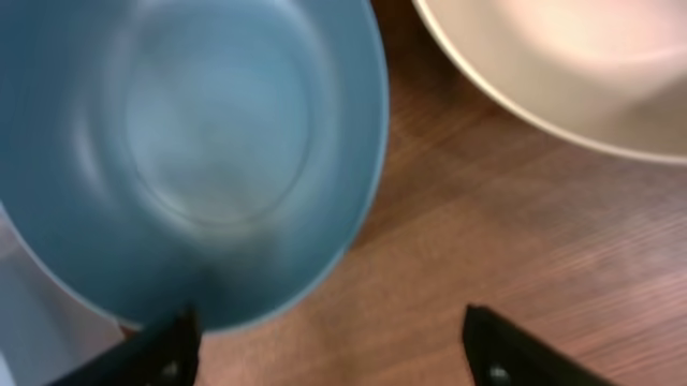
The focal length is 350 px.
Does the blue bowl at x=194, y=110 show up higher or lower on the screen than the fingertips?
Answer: higher
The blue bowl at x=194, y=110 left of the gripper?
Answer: yep
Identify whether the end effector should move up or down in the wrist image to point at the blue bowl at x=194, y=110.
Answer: up
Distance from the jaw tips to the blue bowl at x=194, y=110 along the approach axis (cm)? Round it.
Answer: 13 cm
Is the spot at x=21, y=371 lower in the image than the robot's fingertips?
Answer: yep
